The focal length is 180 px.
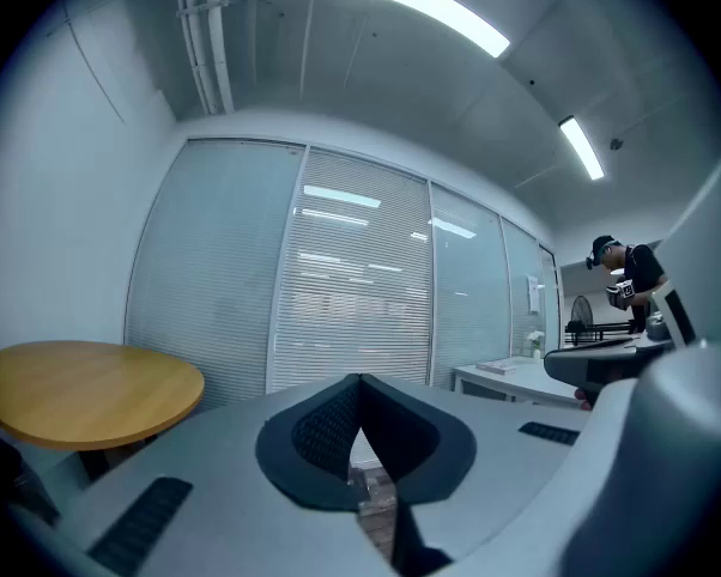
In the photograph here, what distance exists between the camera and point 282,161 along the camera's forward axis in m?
0.991

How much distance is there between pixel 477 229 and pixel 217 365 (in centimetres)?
208.8

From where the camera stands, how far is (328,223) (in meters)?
1.020

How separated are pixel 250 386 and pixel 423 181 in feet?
5.944

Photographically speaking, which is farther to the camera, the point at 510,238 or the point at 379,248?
the point at 510,238

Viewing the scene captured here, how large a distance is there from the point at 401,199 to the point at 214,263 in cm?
125.2

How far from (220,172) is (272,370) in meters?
1.240

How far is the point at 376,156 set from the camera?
1.178 m

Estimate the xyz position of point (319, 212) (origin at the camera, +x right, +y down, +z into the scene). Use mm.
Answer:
(-246, -453, 1012)

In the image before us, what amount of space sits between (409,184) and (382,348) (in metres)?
1.193

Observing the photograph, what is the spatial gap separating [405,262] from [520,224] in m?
1.742

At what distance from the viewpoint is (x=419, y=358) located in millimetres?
1068

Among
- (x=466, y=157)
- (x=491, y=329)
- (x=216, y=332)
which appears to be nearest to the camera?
(x=216, y=332)

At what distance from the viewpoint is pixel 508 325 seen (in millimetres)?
1355

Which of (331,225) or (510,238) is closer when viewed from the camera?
(331,225)

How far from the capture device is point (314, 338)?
915 millimetres

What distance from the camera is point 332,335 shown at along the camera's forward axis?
3.095 feet

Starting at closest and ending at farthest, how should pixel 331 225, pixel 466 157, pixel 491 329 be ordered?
pixel 331 225, pixel 491 329, pixel 466 157

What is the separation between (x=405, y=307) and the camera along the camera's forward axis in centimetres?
108.6

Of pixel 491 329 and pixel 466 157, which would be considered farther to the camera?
pixel 466 157

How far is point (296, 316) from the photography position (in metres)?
0.906

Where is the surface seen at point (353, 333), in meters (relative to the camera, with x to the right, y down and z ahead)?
(-0.037, 0.249, 0.977)

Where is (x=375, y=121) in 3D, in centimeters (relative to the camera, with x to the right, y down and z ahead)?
(12.8, -147.7, 125.0)
